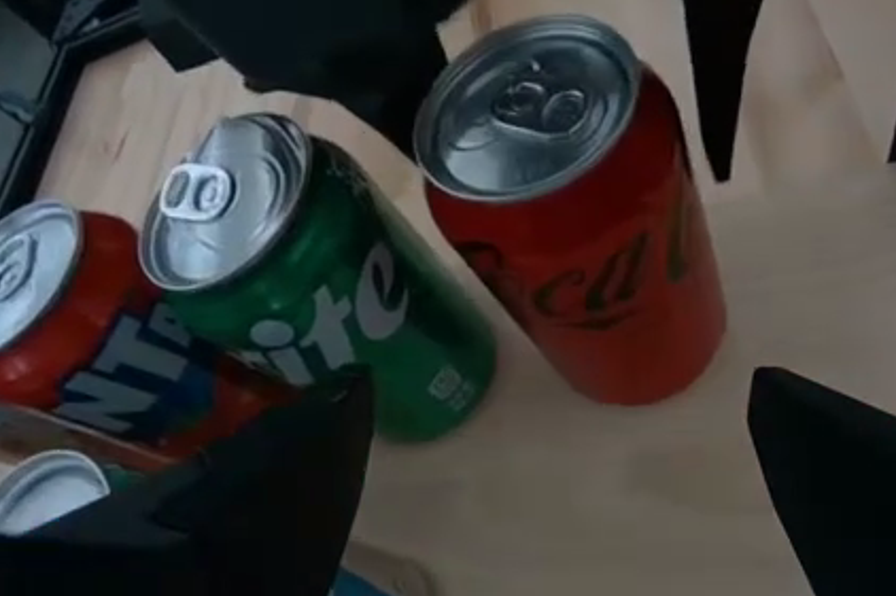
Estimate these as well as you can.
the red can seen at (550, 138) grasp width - 61 millimetres.
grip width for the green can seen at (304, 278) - 59 millimetres.
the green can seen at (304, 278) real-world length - 125 millimetres.
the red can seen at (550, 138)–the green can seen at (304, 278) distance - 70 millimetres.
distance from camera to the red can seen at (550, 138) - 156 millimetres.
